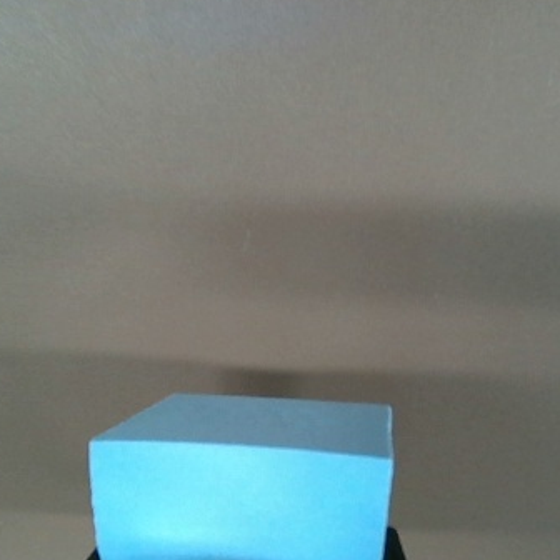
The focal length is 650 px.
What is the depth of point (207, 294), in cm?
21.6
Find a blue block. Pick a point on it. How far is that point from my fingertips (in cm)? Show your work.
Where the fingertips would meet: at (256, 559), depth ≈ 16.4 cm
Blue block: at (240, 505), depth ≈ 12.5 cm
Ahead = object depth − fingertip depth = 12.5 − 16.4 = -3.9 cm
Right of the fingertips ≈ -0.1 cm
Down from the fingertips ≈ -2.5 cm
Distance = √(ahead² + right² + down²) = √((-3.9)² + (-0.1)² + (-2.5)²) = 4.6 cm
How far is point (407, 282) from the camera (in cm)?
21.5
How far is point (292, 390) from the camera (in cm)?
22.6
